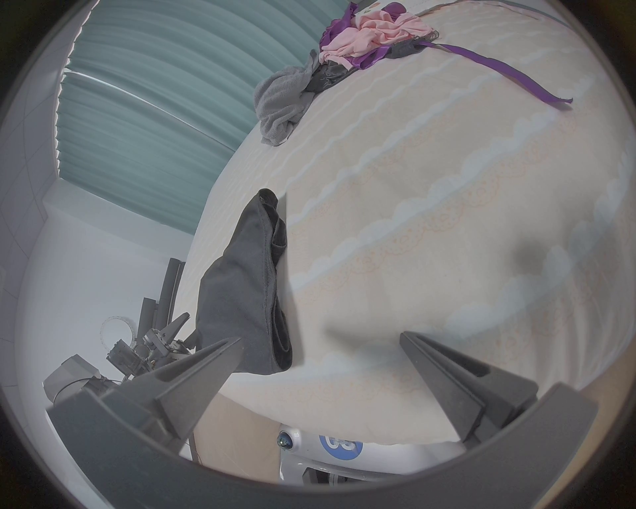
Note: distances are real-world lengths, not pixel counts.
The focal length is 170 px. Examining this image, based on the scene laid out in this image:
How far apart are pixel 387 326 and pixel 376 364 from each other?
0.024m

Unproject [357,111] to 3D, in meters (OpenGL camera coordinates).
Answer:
(0.054, 0.190, -0.185)

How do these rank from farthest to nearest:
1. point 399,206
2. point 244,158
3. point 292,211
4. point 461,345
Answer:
point 244,158 > point 292,211 > point 399,206 > point 461,345

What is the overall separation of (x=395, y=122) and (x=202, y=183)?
217.1 centimetres

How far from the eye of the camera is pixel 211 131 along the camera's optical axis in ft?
3.951

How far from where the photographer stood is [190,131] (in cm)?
114.1

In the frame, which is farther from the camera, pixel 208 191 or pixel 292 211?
pixel 208 191

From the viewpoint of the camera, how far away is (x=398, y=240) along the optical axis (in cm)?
10.5

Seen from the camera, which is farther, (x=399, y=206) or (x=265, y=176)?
(x=265, y=176)

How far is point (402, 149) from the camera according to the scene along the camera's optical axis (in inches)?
4.79

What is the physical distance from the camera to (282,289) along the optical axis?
0.170 m

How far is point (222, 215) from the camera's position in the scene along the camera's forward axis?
50.5 cm

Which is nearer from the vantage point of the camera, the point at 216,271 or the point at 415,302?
the point at 415,302

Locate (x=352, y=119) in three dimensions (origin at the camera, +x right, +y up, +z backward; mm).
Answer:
(45, 176, -187)

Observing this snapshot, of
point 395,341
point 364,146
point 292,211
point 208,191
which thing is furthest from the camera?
point 208,191

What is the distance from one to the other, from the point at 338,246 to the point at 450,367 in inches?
4.29

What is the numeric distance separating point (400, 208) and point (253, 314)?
0.544ft

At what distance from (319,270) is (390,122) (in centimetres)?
16.4

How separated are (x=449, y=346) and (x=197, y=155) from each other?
2.094 m

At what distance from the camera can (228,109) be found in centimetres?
108.5

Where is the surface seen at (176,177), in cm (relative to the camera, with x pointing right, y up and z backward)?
(-159.4, 86.8, -149.4)

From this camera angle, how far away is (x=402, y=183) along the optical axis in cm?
11.4

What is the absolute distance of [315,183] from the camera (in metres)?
0.192
